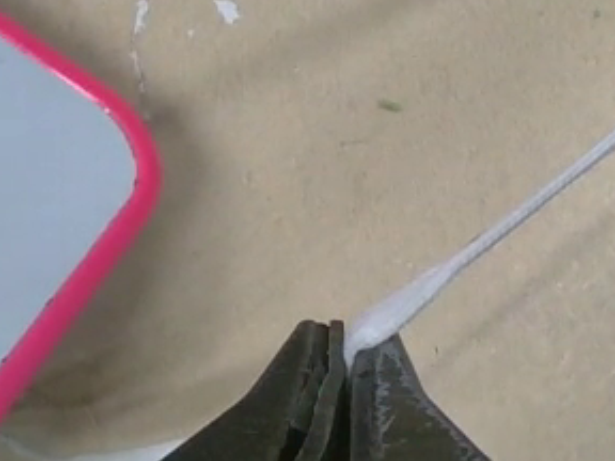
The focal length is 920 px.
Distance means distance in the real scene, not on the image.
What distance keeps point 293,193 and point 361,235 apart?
0.021 metres

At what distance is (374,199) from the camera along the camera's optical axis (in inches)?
9.62

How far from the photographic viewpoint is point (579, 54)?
24.3cm

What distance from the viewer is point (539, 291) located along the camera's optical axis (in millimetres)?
250

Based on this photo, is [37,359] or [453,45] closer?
[37,359]

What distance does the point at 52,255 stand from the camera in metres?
0.187

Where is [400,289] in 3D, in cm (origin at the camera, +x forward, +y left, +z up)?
(24.7, -2.6, -1.6)

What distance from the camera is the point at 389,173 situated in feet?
0.800

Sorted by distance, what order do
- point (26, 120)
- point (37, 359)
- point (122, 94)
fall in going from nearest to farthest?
point (37, 359) < point (26, 120) < point (122, 94)

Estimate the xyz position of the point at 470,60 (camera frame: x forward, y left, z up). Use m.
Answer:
(0.242, -0.044, 0.046)

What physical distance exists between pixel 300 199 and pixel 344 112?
26 mm

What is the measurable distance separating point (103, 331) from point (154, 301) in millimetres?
15

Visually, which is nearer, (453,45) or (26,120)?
(26,120)

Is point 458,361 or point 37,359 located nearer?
point 37,359

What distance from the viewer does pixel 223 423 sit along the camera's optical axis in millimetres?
100

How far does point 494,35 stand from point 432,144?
0.111 feet

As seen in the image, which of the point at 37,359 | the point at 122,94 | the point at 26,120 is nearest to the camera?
the point at 37,359

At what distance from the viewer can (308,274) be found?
24.6cm

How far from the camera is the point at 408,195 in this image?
0.245 m

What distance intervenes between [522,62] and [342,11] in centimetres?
5.0

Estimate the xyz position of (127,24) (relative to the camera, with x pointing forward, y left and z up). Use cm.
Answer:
(23.6, 4.5, 5.3)

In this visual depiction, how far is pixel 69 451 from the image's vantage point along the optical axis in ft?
0.813

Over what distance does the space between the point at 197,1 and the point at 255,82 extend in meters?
0.025
